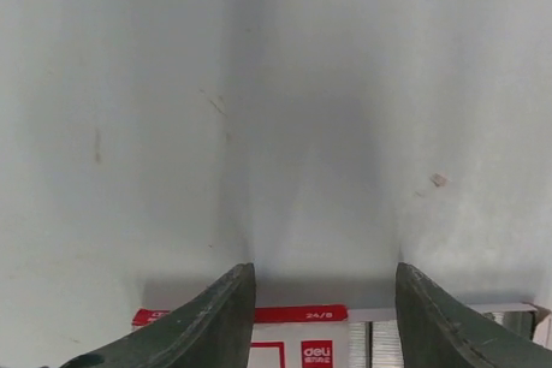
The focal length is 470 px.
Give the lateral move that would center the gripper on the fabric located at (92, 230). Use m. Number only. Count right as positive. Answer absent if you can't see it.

absent

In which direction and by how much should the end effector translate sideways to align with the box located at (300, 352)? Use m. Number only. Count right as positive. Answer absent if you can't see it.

-0.008

